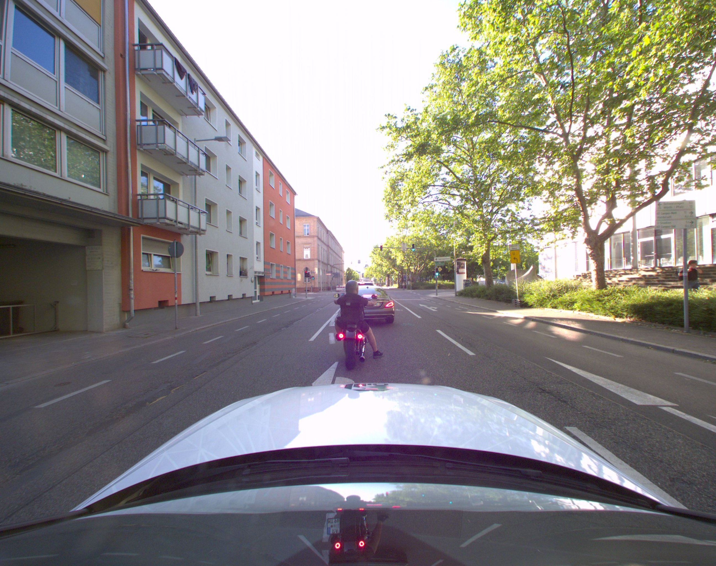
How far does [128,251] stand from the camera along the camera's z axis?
9.59 m

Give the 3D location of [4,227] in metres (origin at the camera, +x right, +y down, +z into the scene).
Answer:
(-9.20, -1.38, 6.86)

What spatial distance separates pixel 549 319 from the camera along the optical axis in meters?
10.3

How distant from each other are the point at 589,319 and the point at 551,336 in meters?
3.57

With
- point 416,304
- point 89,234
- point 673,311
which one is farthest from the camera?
point 416,304

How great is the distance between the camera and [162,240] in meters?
11.3

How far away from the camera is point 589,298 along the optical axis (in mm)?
10655

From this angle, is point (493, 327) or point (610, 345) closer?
point (610, 345)

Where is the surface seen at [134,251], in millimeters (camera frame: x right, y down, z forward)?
(-8412, -1082, 9868)

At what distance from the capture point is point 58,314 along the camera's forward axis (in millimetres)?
9044

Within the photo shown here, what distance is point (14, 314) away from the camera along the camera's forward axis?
7.93 m

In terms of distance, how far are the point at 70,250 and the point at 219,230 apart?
22.8ft

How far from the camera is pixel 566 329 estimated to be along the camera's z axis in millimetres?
8722

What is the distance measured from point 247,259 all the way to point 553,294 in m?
18.7

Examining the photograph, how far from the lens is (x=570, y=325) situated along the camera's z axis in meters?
9.01

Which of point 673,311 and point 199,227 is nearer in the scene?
point 673,311

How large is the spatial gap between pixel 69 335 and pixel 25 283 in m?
3.05

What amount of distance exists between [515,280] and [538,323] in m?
8.63

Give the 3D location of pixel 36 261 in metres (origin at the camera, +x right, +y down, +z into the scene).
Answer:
(-11.05, -0.68, 9.07)

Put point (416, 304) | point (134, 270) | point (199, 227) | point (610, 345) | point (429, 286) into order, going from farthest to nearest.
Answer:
point (429, 286), point (416, 304), point (199, 227), point (134, 270), point (610, 345)

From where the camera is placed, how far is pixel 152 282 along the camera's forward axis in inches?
420

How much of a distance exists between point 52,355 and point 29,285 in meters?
5.21

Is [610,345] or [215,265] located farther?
[215,265]
